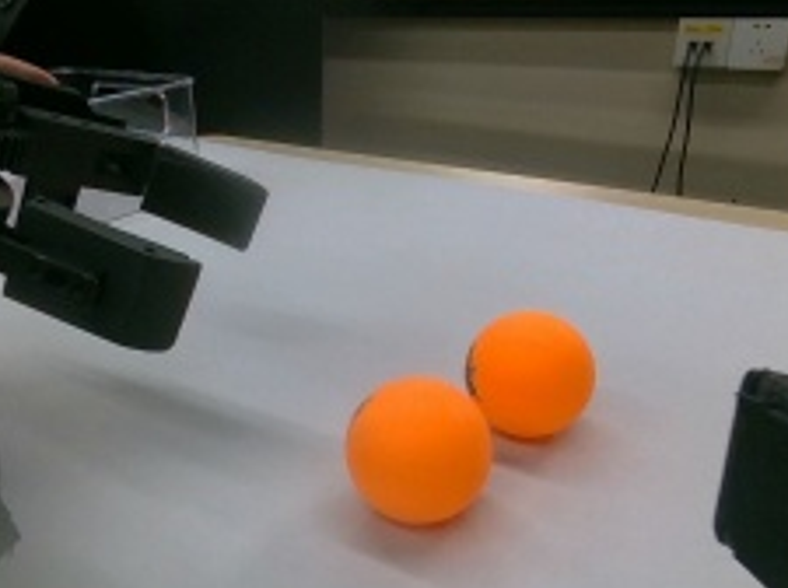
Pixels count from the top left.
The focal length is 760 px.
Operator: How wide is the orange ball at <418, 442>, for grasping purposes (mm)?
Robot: 37 millimetres or so.
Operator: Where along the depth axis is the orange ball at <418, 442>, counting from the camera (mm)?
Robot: Somewhere near 192 millimetres.
